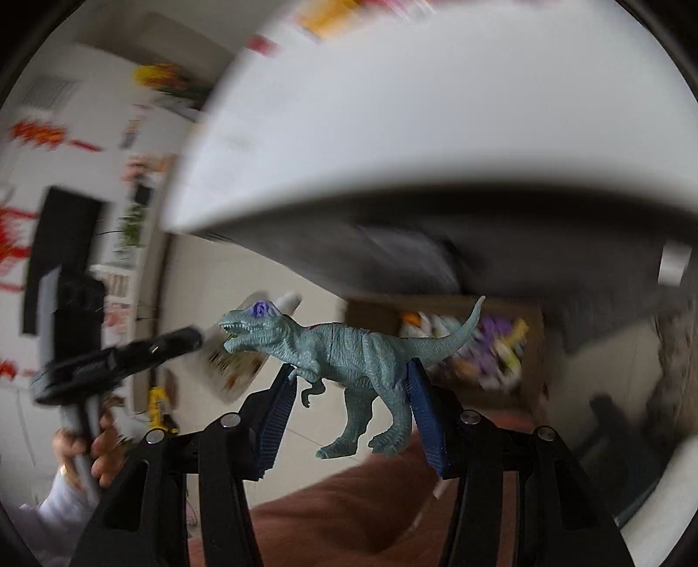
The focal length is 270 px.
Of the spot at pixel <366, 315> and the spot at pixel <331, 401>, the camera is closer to the spot at pixel <366, 315>.
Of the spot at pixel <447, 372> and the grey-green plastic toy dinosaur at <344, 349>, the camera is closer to the grey-green plastic toy dinosaur at <344, 349>.
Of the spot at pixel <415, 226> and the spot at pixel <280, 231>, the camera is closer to the spot at pixel <415, 226>.
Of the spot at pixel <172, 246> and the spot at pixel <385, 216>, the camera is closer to the spot at pixel <385, 216>.
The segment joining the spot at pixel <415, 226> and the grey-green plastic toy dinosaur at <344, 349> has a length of 5.9 inches.
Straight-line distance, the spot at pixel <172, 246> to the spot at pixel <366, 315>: 92.1 inches.
